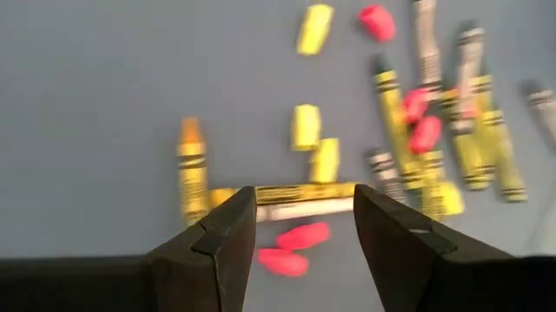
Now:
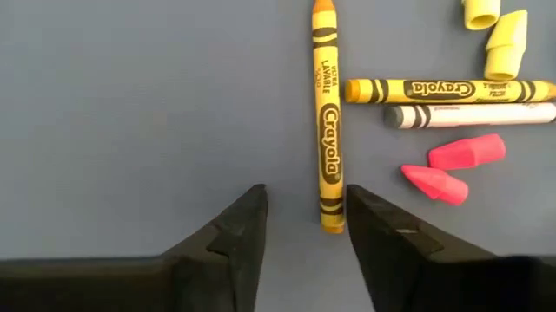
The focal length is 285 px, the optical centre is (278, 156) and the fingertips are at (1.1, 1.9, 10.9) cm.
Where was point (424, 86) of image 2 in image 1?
[271, 191]
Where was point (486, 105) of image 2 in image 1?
[314, 201]
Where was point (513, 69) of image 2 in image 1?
[327, 179]
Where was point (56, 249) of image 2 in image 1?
out of view
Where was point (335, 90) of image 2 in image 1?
[198, 200]
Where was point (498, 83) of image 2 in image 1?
[319, 187]
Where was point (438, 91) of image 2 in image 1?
[279, 195]
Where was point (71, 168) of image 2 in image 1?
out of view
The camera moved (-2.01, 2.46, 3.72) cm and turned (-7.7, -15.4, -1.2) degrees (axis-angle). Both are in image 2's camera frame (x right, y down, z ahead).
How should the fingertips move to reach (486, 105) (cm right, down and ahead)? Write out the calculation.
Same point in image 1: (314, 201)
Lens distortion: small
Corrected for the turn = (314, 201) rotated by (7.7, 15.4, 1.2) degrees = (395, 166)
Parallax in x = 395 - 486 = -91 px
Pixels from centre = 395 - 278 = 117 px
Depth = (focal length × move right - pixels from centre × move ahead) / parallax = (285 × (-2.01) - 117 × 3.72) / (-91) = (-572.85 - 435.24) / (-91) = -1008.09 / (-91) = 11.1 cm
Right of the camera = (x - centre x) × depth / focal length = (486 - 278) × 11.1 / 285 = 8.1 cm
Down from the camera = (y - centre y) × depth / focal length = (105 - 156) × 11.1 / 285 = -2.0 cm
From the fingertips = (right, down, depth) - fingertips = (8.1, -2.0, 11.1) - (1.1, 1.9, 10.9) = (7.0, -3.9, 0.2) cm
Between the fingers? no
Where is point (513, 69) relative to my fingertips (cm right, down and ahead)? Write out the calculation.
Same point in image 1: (327, 179)
Lens distortion: small
Corrected for the turn = (327, 179) rotated by (7.7, 15.4, 1.2) degrees = (412, 143)
Parallax in x = 412 - 513 = -101 px
Pixels from centre = 412 - 278 = 134 px
Depth = (focal length × move right - pixels from centre × move ahead) / parallax = (285 × (-2.01) - 134 × 3.72) / (-101) = (-572.85 - 498.48) / (-101) = -1071.33 / (-101) = 10.6 cm
Right of the camera ≈ 8.9 cm
Down from the camera ≈ -3.3 cm
From the fingertips = (right, down, depth) - fingertips = (8.9, -3.3, 10.6) - (1.1, 1.9, 10.9) = (7.8, -5.2, -0.3) cm
Between the fingers? no
